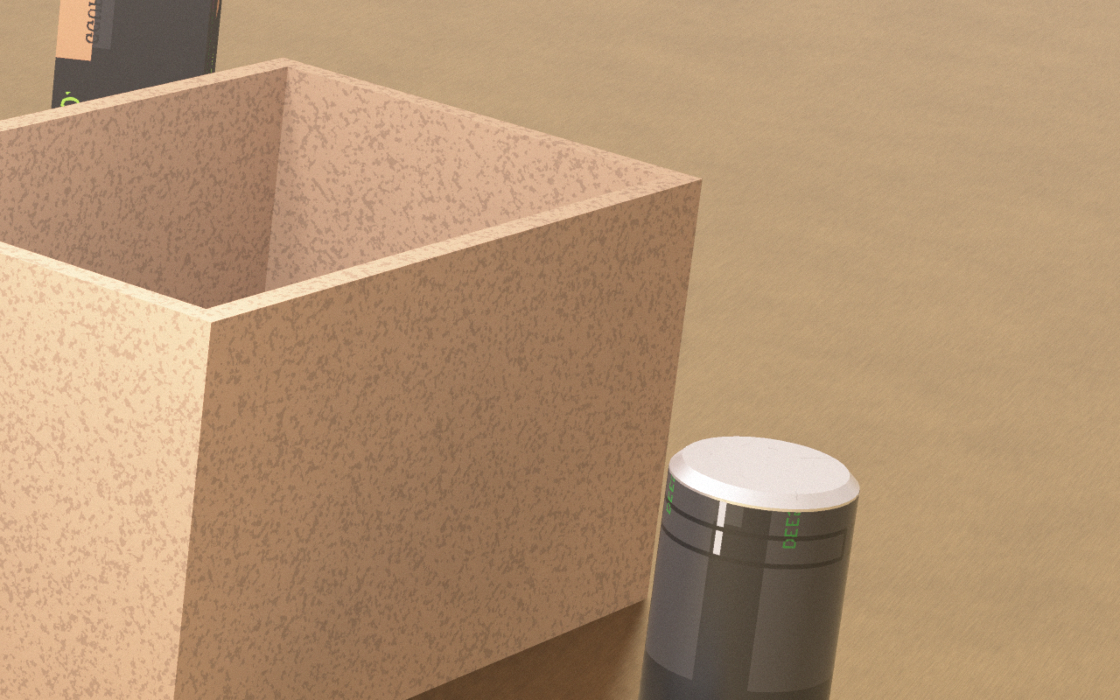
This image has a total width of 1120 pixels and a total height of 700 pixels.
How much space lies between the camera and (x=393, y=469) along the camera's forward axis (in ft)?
5.40

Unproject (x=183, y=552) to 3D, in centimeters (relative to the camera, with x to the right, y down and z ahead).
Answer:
(-12.5, 6.7, 155.5)

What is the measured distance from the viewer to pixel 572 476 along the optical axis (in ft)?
5.74

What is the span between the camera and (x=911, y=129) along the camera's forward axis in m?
2.58

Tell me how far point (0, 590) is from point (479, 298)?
0.20 meters

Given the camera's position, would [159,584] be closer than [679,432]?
Yes

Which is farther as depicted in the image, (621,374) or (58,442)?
(621,374)

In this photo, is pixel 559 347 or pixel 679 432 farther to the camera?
pixel 679 432

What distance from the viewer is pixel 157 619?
1566 millimetres

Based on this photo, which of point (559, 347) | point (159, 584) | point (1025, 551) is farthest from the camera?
point (1025, 551)

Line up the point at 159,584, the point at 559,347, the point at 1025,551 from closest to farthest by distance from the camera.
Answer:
1. the point at 159,584
2. the point at 559,347
3. the point at 1025,551

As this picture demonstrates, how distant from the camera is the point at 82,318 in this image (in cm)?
156.0

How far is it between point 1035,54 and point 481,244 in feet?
3.87

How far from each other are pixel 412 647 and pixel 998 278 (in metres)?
0.69

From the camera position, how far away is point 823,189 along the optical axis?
2434mm

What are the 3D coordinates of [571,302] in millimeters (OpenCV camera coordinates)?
(4, -17, 1716)

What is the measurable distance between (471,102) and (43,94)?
0.778 feet

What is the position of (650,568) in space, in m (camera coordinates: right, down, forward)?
(0.035, 0.085, 1.819)

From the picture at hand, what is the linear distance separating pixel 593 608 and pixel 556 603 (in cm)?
2.8

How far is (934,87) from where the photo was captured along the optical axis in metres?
2.67

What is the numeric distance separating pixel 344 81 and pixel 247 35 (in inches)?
30.02

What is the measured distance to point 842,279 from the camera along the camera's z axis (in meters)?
2.28

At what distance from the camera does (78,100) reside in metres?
1.95
